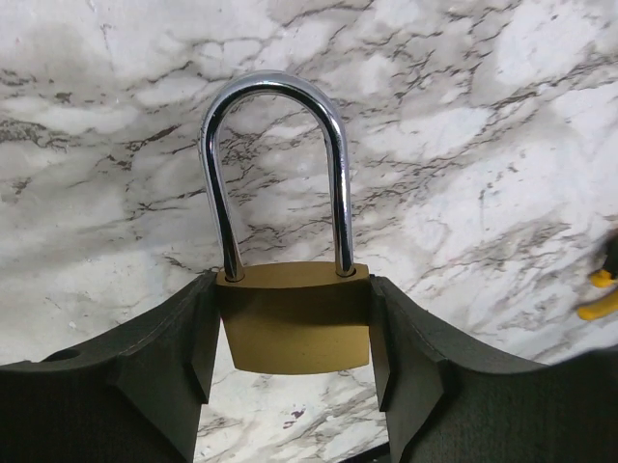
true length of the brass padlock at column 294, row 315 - 112 millimeters.
